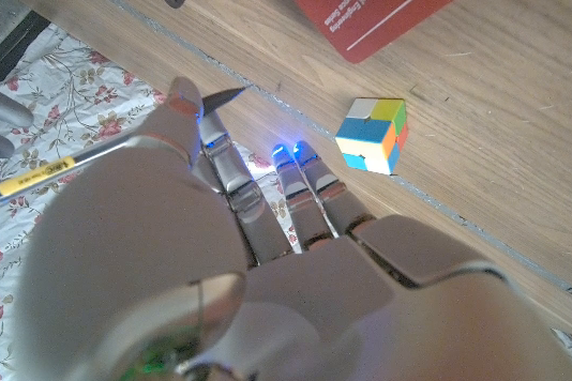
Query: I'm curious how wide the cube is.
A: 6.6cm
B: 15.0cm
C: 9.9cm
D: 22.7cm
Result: A
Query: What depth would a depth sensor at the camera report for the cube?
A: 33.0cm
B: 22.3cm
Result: B
